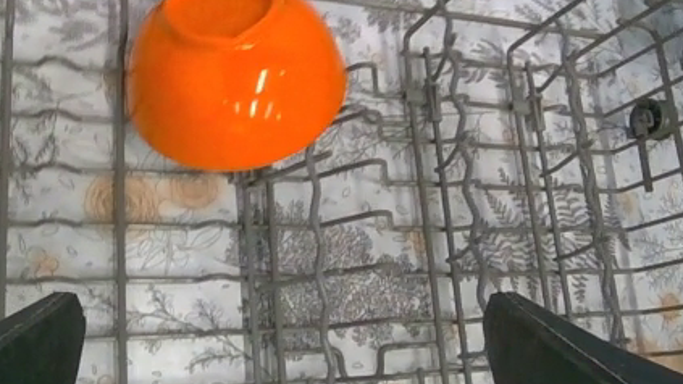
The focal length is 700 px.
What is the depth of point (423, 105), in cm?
45.2
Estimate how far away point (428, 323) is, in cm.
41.7
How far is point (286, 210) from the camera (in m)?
0.403
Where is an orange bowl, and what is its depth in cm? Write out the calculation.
Position in the image: (234, 68)
Opposite edges: (156, 10), (309, 143)
Apparent size = √((309 - 156)² + (143 - 10)²) = 203 px
True size ≈ 9.7 cm
Distance = focal length · true size / apparent size = 700 · 9.7 / 203 = 33.4 cm
